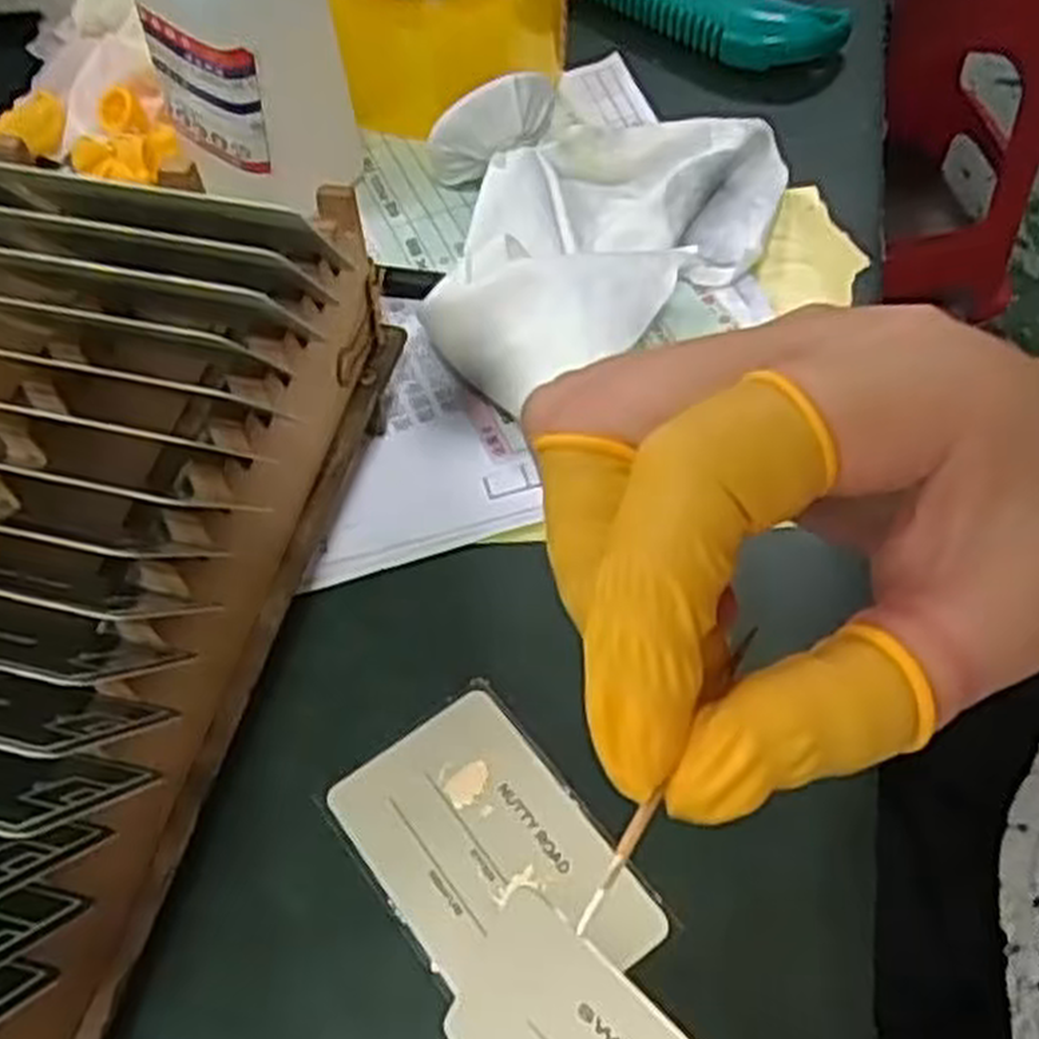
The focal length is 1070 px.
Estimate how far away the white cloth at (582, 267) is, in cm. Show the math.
Endpoints: (436, 173), (788, 173)
Real span ≈ 12.7 cm
Span in the image = 788 - 436 = 352 px
Distance = focal length * real span / span in the image = 1070 * 12.7 / 352 = 38.6 cm
